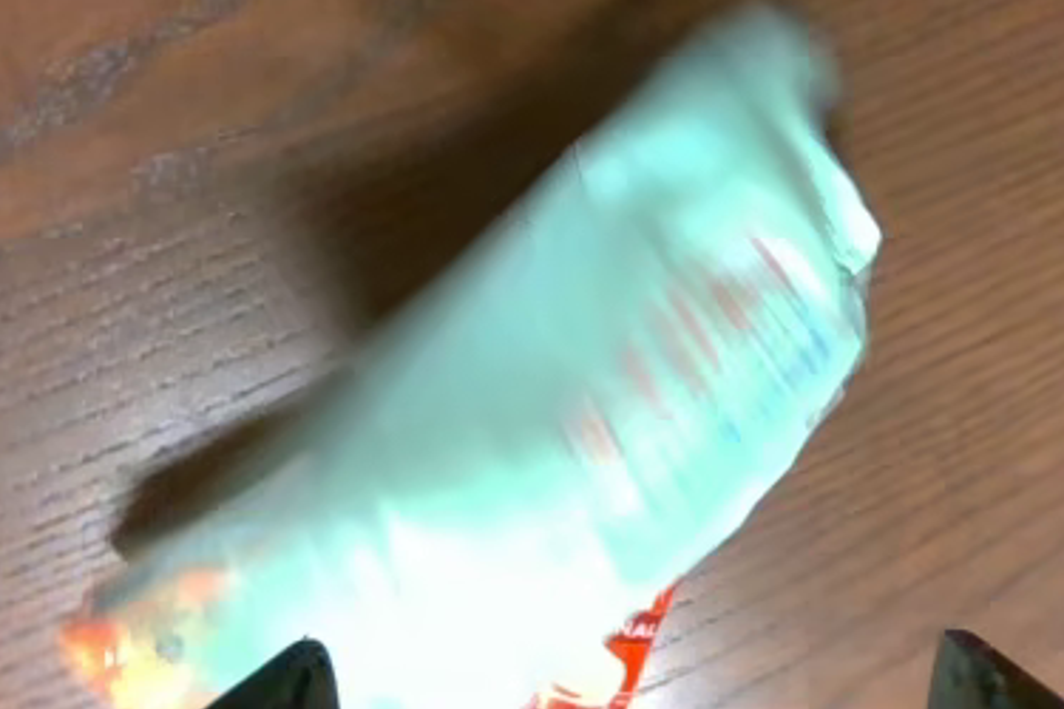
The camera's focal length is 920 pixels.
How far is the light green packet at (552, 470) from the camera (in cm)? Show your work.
Physical size ≈ 6.9 cm
Endpoints: (406, 313), (659, 585)
Size in the image = √((659 − 406)² + (585 − 313)²) = 371 px
Depth = focal length × physical size ÷ size in the image = 920 × 6.9 ÷ 371 = 17.1 cm
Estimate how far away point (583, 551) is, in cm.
16.6
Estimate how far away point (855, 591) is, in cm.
22.2
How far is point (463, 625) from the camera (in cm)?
16.8
